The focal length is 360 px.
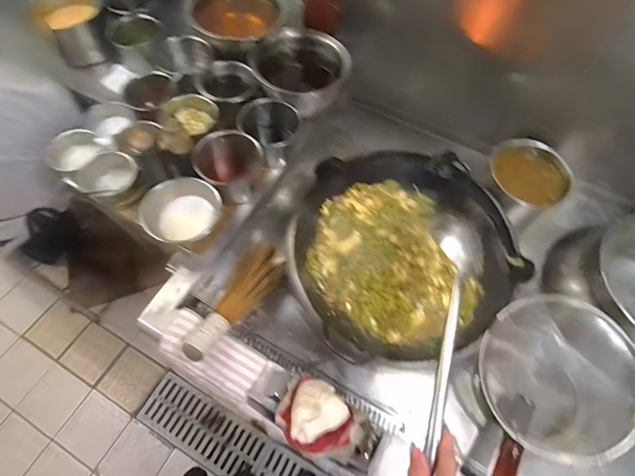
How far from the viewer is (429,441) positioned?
0.49 m

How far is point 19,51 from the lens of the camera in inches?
35.00

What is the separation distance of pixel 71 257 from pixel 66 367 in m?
0.48

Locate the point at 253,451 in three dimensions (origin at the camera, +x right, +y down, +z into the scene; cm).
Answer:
(-23.5, 77.9, 130.5)

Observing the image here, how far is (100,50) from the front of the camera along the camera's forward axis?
101.0cm

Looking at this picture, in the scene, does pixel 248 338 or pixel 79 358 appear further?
pixel 79 358

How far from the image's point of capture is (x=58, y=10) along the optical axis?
92.8cm

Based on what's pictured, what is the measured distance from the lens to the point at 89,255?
1.62 metres

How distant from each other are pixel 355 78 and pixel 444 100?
1.107 ft

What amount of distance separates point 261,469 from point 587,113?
63.41 inches

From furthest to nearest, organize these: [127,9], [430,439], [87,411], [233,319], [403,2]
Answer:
1. [87,411]
2. [403,2]
3. [127,9]
4. [233,319]
5. [430,439]

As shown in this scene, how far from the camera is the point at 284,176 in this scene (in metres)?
1.01

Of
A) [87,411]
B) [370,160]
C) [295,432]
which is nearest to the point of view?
[295,432]

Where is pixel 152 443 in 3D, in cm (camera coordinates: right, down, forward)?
(-60.7, 75.5, 129.9)

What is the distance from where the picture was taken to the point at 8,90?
2.829 ft

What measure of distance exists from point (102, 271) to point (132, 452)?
80.2 cm

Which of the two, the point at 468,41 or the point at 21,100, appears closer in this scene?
the point at 21,100

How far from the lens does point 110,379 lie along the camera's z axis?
54.39 inches

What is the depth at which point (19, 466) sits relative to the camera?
1.23m

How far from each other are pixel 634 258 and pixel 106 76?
144.4 centimetres

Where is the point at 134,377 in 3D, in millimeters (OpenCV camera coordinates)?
(-719, 549, 1389)

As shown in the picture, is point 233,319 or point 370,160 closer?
point 233,319

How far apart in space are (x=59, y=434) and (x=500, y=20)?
2093 mm
